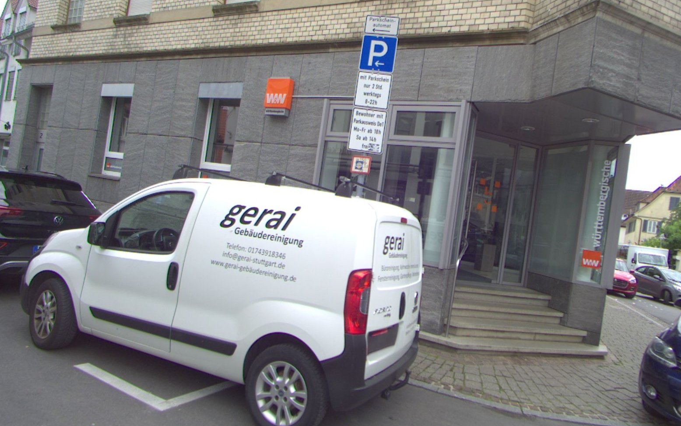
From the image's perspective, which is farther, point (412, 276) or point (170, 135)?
point (170, 135)

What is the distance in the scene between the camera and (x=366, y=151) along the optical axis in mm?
5056

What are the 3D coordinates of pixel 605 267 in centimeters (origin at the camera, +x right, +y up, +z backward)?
(393, -78, -614)

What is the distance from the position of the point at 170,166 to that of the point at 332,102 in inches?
143

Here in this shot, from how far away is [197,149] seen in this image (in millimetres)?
8314

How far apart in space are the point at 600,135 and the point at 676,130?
3.45ft

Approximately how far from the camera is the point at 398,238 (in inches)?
131

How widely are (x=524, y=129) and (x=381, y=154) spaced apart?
2771 mm

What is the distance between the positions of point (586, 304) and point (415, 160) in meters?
7.22

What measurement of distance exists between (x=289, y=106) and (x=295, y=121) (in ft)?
0.83

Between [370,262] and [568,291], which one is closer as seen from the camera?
[370,262]

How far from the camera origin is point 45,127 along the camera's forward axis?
37.9 feet

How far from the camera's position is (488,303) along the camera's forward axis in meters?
6.38

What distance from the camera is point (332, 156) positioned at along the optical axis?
22.9ft

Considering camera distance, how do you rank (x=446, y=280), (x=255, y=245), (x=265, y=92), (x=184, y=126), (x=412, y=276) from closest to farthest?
1. (x=255, y=245)
2. (x=412, y=276)
3. (x=446, y=280)
4. (x=265, y=92)
5. (x=184, y=126)

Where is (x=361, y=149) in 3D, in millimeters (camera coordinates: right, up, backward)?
(249, 721, -5059)

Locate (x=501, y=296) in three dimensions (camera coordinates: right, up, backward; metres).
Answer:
(2.47, -1.23, -6.45)

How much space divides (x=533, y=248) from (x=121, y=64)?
29.4ft

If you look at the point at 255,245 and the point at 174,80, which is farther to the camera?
the point at 174,80

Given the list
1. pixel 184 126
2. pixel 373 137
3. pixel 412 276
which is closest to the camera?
pixel 412 276

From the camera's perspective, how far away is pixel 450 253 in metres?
5.53

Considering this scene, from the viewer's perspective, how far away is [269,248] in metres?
3.18

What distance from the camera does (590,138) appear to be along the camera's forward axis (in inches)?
245
